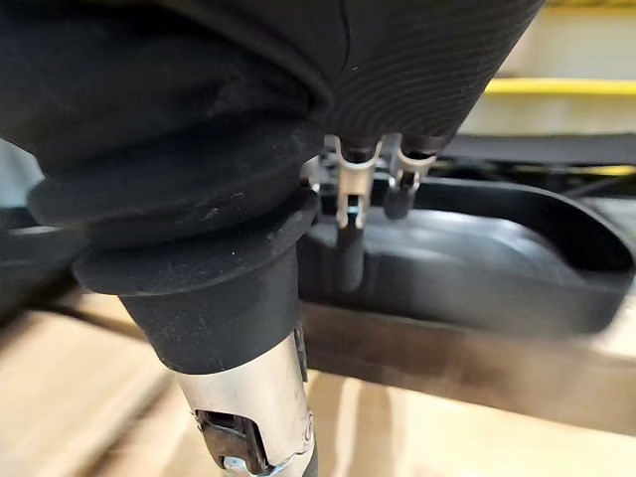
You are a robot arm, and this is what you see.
Input: Would you say the point at (575,348) or the point at (418,107) is farther from the camera?
Output: the point at (575,348)
Input: Would you say the point at (451,382) or the point at (398,110) is farther from the camera?
Output: the point at (451,382)
Input: Would you say the point at (623,392) or the point at (46,48) is farther from the camera?
Output: the point at (623,392)
